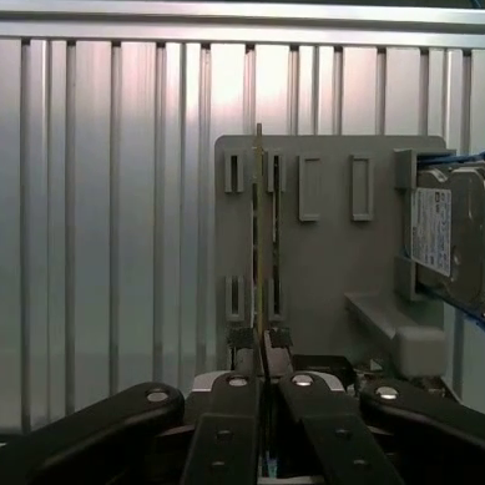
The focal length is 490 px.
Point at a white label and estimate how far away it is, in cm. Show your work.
Position in the image: (432, 205)
Edges: (430, 268), (432, 188)
Apparent size = √((432 − 430)² + (268 − 188)²) = 80 px
Actual size ≈ 6.2 cm
Distance = focal length × actual size ÷ apparent size = 490 × 6.2 ÷ 80 = 38.0 cm
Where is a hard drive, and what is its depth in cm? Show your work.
Position in the image: (466, 247)
Edges: (468, 162), (468, 312)
Apparent size = 312 − 162 = 150 px
Actual size ≈ 10.0 cm
Distance = focal length × actual size ÷ apparent size = 490 × 10.0 ÷ 150 = 32.7 cm
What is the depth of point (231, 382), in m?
0.111
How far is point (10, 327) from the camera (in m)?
0.440
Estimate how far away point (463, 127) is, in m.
0.452
